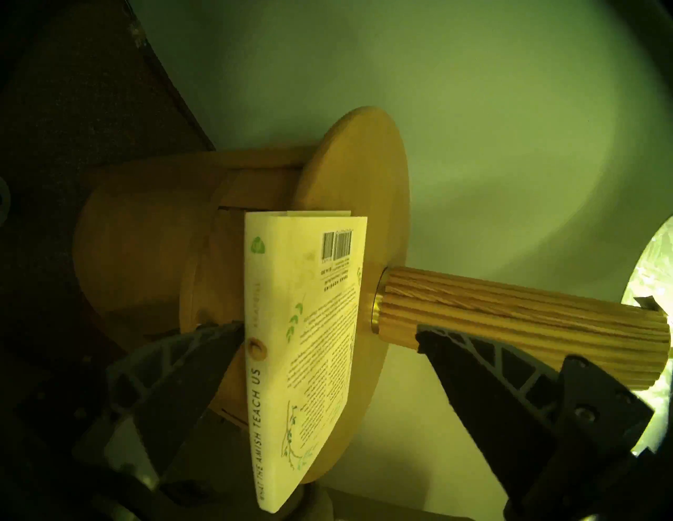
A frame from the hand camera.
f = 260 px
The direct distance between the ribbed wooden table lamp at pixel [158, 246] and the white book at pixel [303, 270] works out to 589 mm.
